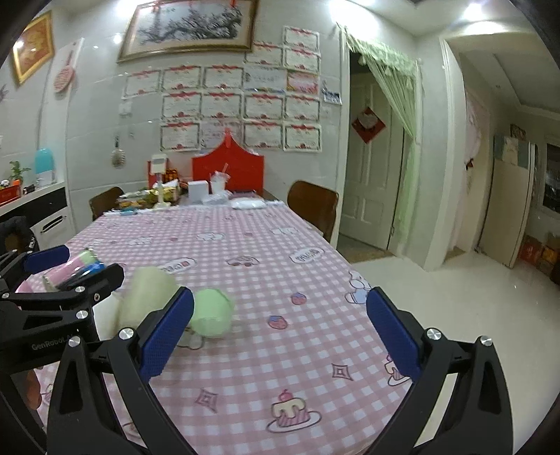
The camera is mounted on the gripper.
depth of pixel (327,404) approx. 16.6 cm
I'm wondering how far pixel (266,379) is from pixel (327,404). approx. 7.3 cm
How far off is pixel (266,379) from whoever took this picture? approx. 19.9 cm
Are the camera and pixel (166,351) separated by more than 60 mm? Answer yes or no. yes
